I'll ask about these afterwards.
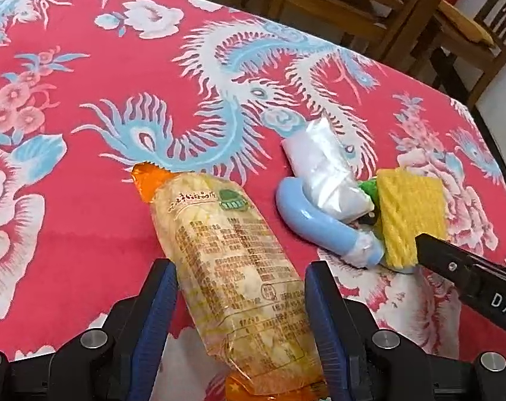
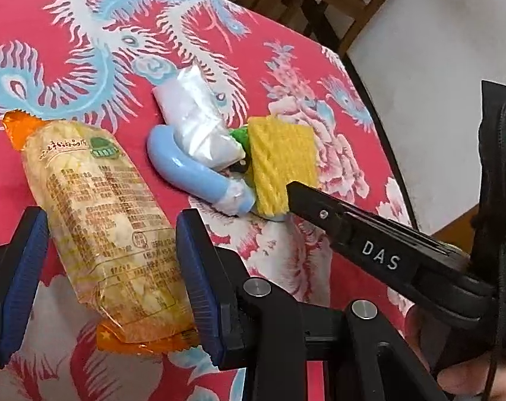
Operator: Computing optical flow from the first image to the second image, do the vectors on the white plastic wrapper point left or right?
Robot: left
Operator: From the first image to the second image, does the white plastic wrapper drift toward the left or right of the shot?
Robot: left
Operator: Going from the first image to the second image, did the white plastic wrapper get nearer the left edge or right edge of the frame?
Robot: left edge
